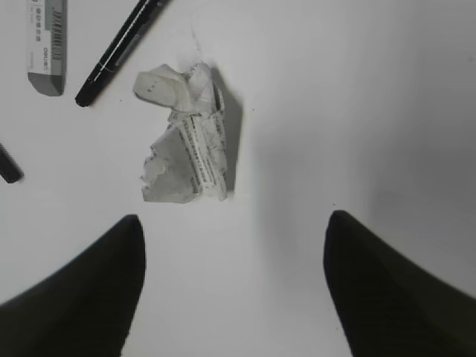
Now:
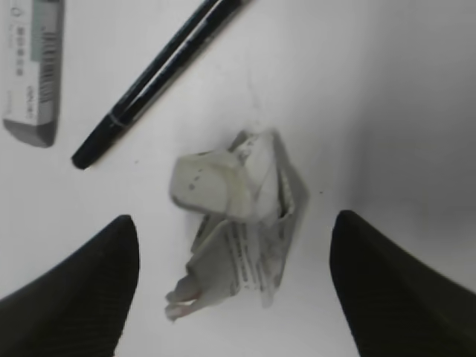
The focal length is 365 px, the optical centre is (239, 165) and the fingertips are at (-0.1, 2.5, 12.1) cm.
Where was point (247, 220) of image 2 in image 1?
[189, 113]
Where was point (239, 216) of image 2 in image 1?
[184, 110]
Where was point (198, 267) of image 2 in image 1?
[159, 149]
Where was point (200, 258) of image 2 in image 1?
[160, 142]
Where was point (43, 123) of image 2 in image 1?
[55, 74]
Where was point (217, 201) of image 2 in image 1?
[168, 101]
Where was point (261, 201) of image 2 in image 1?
[199, 101]
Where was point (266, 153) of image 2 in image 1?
[204, 74]
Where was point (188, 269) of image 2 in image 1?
[152, 150]
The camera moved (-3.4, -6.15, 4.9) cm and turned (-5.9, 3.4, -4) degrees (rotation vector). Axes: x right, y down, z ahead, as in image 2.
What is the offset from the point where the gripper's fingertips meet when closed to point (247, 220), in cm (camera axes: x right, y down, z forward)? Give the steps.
In image 1: (189, 113)
Lens distortion: small
With the camera's turn undone = (189, 113) rotated by (5.9, -3.4, 4) degrees = (171, 69)
Disparity in y = 69 - 220 = -151 px
Pixels from centre = 69 - 165 = -96 px
Depth = (focal length · move down - pixels from centre · move ahead) / disparity = (365 · (-6.15) - (-96) · 4.9) / (-151) = (-2244.75 - (-470.4)) / (-151) = -1774.35 / (-151) = 11.8 cm
Right of the camera = (x - centre x) · depth / focal length = (247 - 239) · 11.8 / 365 = 0.3 cm
Down from the camera = (y - centre y) · depth / focal length = (220 - 165) · 11.8 / 365 = 1.8 cm
From the fingertips = (right, down, depth) - fingertips = (0.3, 1.8, 11.8) - (-0.1, 2.5, 12.1) = (0.4, -0.7, -0.3) cm
Would closing now pinch that exact spot? yes
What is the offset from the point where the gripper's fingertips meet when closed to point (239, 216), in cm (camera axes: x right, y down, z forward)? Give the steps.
In image 1: (184, 110)
Lens distortion: small
With the camera's turn undone = (184, 110) rotated by (5.9, -3.4, 4) degrees = (166, 65)
Disparity in y = 65 - 216 = -151 px
Pixels from centre = 65 - 165 = -100 px
Depth = (focal length · move down - pixels from centre · move ahead) / disparity = (365 · (-6.15) - (-100) · 4.9) / (-151) = (-2244.75 - (-490)) / (-151) = -1754.75 / (-151) = 11.6 cm
Right of the camera = (x - centre x) · depth / focal length = (239 - 239) · 11.6 / 365 = 0.0 cm
Down from the camera = (y - centre y) · depth / focal length = (216 - 165) · 11.6 / 365 = 1.6 cm
From the fingertips = (right, down, depth) - fingertips = (0.0, 1.6, 11.6) - (-0.1, 2.5, 12.1) = (0.1, -0.9, -0.5) cm
Would closing now pinch that exact spot? maybe
